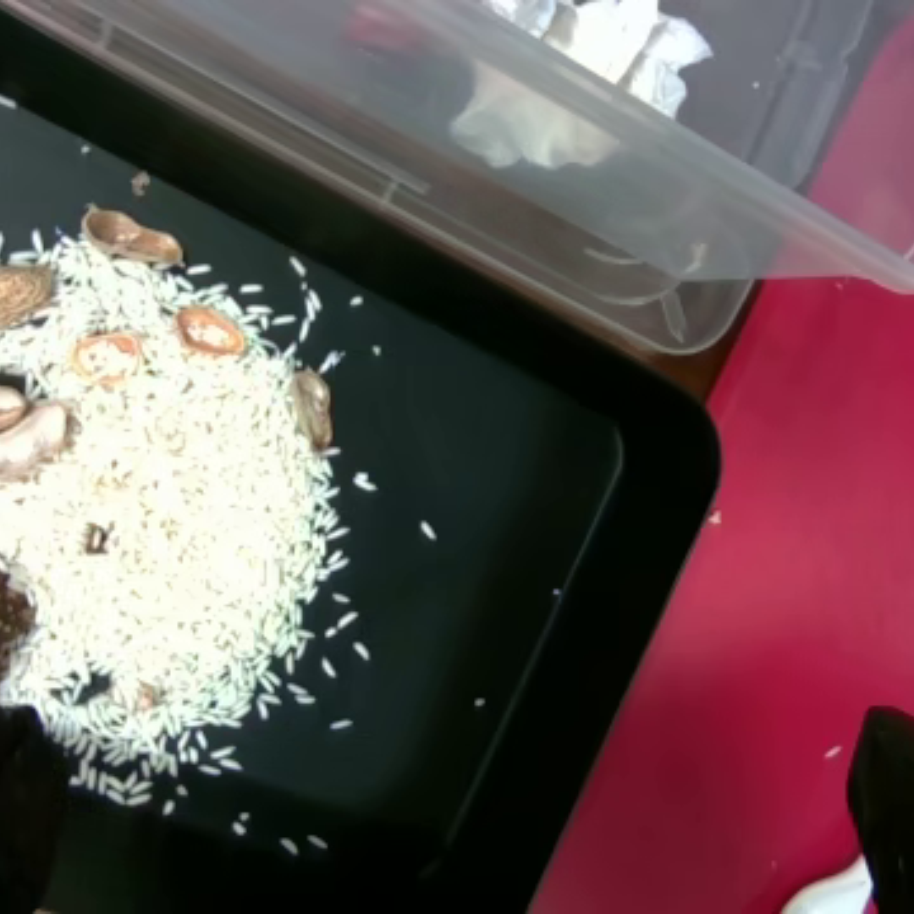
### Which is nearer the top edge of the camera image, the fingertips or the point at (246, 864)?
the fingertips

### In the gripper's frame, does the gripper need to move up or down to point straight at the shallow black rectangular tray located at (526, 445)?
down

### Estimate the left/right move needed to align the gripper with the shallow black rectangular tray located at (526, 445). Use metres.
right by 0.02 m

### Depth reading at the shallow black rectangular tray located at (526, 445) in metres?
roughly 0.26 m

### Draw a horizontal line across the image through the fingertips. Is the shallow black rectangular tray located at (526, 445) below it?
no

